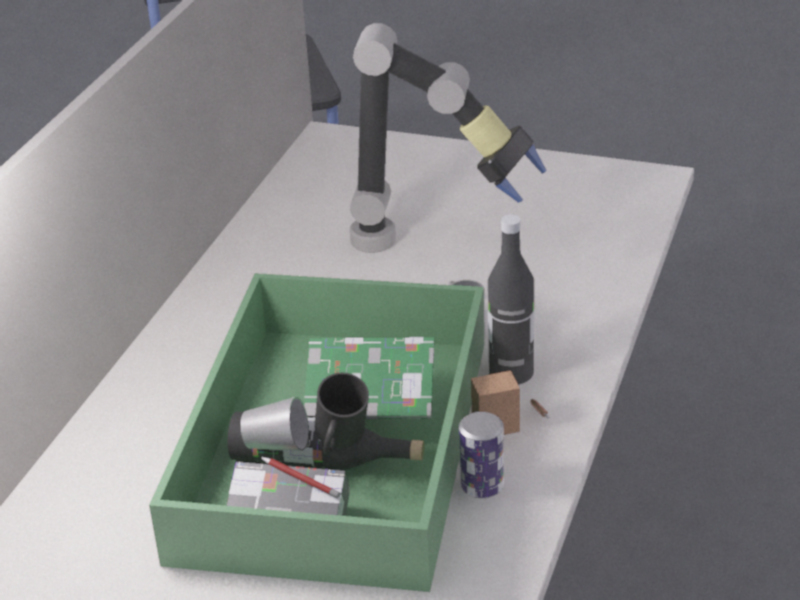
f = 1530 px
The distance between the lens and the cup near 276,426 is 2.29m.
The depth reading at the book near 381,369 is 2.43m.
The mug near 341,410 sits 2.37m from the camera.
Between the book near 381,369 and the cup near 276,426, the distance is 0.22m.
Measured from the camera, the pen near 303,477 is 2.24m away.
